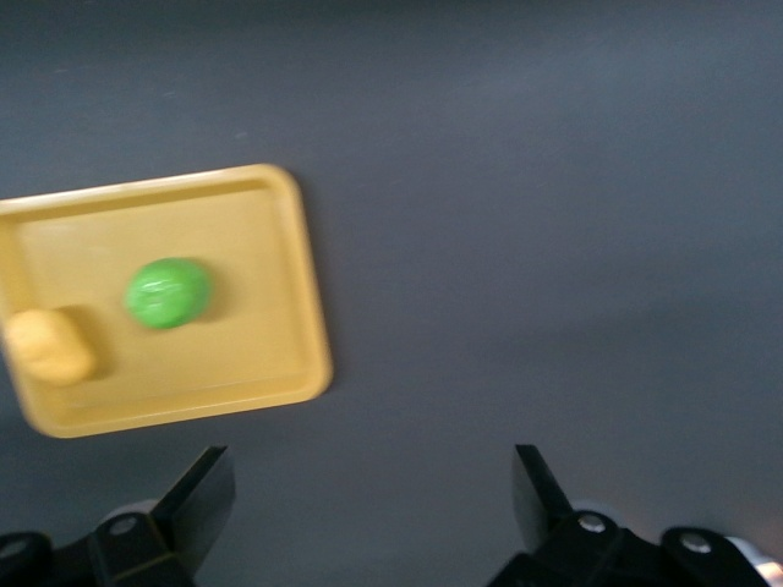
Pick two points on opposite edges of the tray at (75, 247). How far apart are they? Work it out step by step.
Real size ≈ 26.5 cm
Edge pixels: (142, 182), (176, 420)
Size in pixels = √((176 − 142)² + (420 − 182)²) = 240 px
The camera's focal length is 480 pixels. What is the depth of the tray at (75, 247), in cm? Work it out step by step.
Depth = focal length × real size / size in pixels = 480 × 26.5 / 240 = 53.0 cm
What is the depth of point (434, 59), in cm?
49.7
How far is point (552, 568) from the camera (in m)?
0.09
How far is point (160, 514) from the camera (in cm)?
11.5
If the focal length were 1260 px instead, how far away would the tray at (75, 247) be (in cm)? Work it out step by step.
Depth = focal length × real size / size in pixels = 1260 × 26.5 / 240 = 139.1 cm
